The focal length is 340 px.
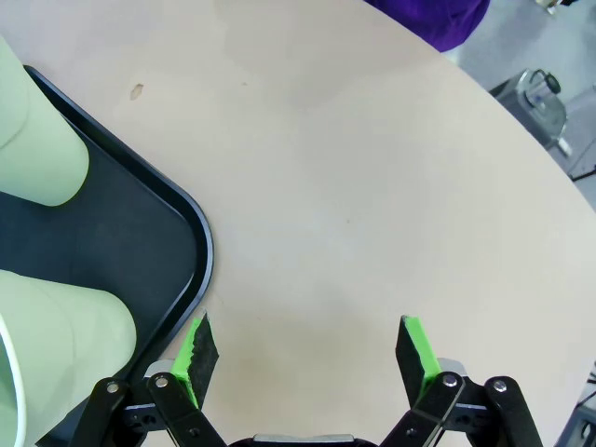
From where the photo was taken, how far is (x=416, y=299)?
0.263m

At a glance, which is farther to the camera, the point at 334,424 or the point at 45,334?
the point at 334,424

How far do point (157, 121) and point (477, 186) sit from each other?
29.1 centimetres

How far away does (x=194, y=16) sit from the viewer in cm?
27.6

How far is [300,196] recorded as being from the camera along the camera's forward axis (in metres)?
0.262

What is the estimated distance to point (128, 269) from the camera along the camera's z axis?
0.749ft

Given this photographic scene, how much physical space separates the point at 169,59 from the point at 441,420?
0.324 m

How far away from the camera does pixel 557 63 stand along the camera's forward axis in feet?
4.476

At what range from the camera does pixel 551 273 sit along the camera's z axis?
0.287m

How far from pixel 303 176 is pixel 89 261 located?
0.598 feet

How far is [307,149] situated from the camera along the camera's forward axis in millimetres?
269

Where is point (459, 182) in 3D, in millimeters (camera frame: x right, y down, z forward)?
(143, -47, 284)

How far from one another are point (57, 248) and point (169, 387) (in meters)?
0.212

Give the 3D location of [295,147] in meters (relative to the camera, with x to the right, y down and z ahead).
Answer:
(-0.006, -0.069, 0.268)

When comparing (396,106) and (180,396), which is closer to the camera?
(180,396)

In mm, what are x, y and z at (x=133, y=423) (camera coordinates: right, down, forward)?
(-52, 58, 83)

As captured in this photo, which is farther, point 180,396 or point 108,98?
point 108,98

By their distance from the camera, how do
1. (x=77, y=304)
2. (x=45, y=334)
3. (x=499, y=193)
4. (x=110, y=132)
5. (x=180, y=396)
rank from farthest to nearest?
(x=499, y=193)
(x=110, y=132)
(x=77, y=304)
(x=45, y=334)
(x=180, y=396)

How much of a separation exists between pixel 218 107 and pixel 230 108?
10mm

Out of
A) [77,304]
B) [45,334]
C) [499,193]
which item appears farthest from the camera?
[499,193]

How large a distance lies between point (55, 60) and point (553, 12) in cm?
271.4

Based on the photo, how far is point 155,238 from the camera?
0.235 m

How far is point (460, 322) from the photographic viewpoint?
26.5 cm
